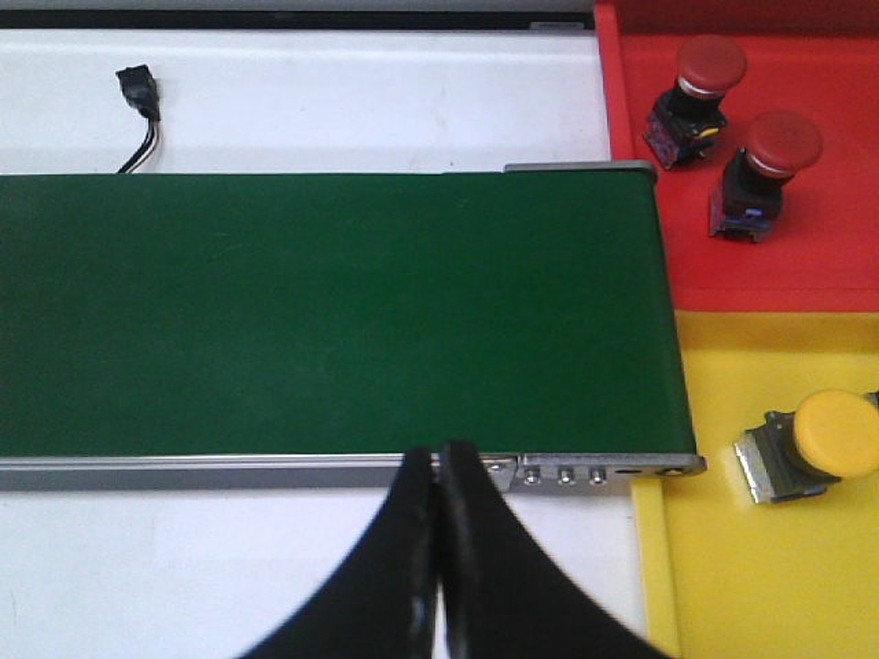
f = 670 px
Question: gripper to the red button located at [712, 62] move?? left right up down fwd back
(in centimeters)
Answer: Go 14.6cm right, 6.9cm up and 30.0cm forward.

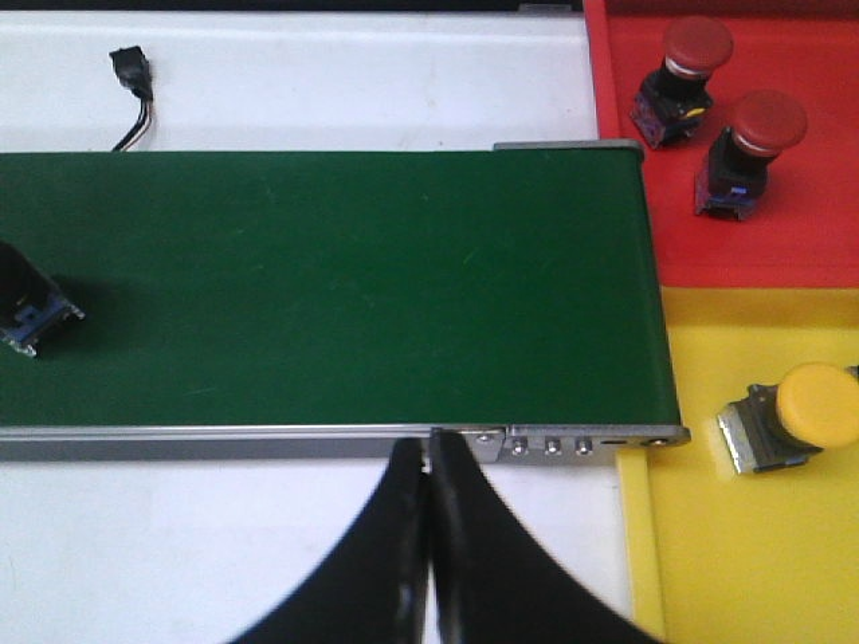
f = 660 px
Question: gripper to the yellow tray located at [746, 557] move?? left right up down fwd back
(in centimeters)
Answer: Go 15.4cm right, 16.0cm down and 16.7cm forward.

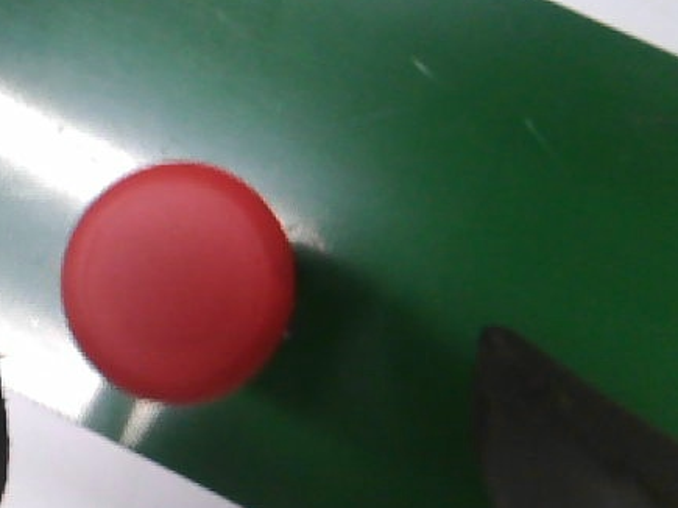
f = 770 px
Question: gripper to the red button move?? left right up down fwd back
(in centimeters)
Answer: Go 1.0cm left, 2.4cm up and 0.5cm back.

